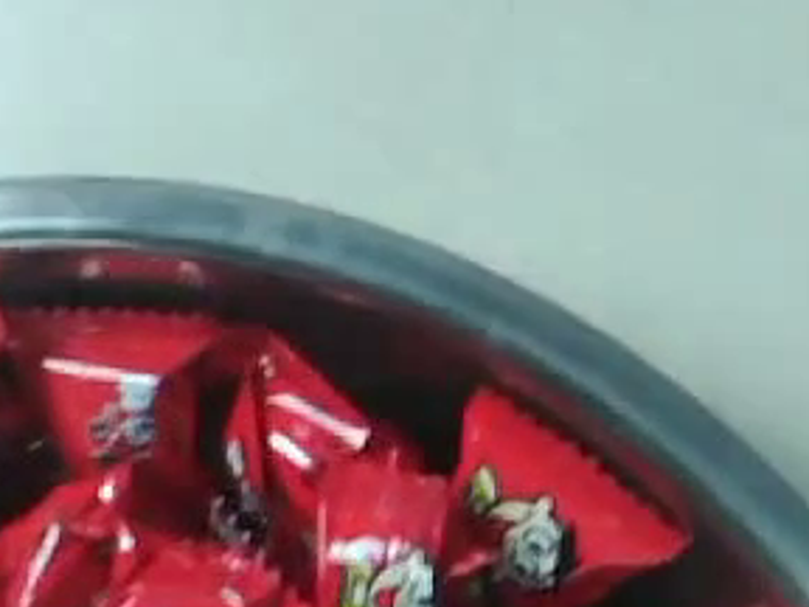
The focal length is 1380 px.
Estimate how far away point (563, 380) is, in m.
0.159
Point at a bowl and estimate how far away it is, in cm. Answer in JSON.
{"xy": [419, 324], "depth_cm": 16.2}
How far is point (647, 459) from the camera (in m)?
0.158
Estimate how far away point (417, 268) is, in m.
0.161
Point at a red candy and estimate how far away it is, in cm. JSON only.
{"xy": [568, 532], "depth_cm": 16.7}
